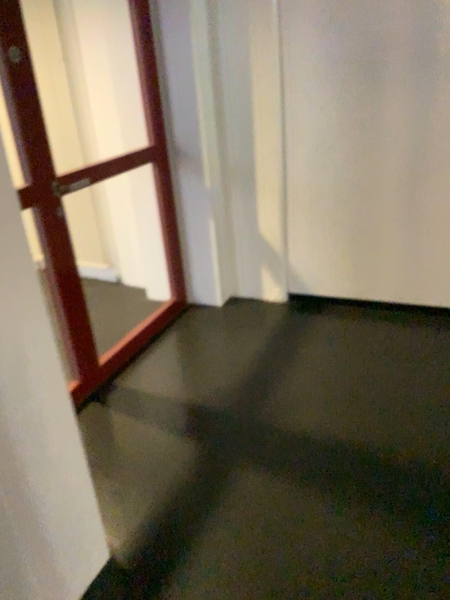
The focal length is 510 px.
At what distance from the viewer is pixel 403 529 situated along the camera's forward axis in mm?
1740

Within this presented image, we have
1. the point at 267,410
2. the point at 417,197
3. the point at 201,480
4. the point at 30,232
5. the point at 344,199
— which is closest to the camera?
the point at 201,480

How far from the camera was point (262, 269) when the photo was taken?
3.36 meters

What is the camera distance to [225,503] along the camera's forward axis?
6.26 ft

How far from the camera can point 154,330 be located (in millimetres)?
3160

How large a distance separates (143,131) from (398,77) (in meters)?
1.45

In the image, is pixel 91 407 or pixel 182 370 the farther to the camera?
pixel 182 370

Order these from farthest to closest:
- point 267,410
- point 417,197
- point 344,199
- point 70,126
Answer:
point 70,126 → point 344,199 → point 417,197 → point 267,410

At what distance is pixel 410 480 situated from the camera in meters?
1.94

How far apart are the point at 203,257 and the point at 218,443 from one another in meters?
1.46

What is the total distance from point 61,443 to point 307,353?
5.52 ft

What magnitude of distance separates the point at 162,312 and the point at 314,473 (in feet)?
5.26

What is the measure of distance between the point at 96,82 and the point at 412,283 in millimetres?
2335

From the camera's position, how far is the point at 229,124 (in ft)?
10.00

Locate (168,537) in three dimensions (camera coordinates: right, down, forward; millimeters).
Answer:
(-195, 861, 1789)

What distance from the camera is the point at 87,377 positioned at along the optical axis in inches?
101

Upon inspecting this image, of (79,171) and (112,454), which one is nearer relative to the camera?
(112,454)

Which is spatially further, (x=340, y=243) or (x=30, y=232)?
(x=340, y=243)

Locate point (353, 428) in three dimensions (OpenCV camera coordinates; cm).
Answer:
(57, 60, 223)

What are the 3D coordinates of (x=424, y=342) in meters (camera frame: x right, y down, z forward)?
(1.15, 0.28, 2.91)

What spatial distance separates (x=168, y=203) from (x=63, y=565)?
85.1 inches

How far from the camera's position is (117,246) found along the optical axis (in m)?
3.77

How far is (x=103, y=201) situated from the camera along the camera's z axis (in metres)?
3.63
